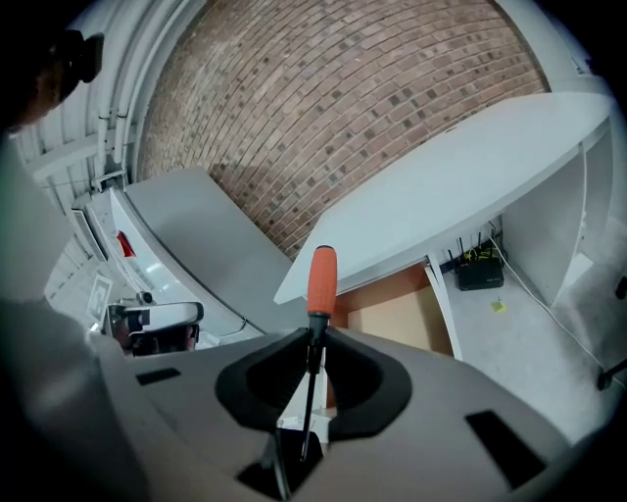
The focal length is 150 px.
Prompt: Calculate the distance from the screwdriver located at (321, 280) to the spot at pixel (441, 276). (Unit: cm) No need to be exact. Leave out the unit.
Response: 29

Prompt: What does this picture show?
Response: A wide-angle view from a gripper holding a tool in a room with a brick surface, a white desk with an open drawer, and other pale furniture.

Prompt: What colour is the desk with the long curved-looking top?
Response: White

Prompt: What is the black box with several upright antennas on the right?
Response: It looks like a wireless router.

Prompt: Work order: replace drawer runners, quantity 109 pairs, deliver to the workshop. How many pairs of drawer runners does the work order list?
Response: 109 pairs

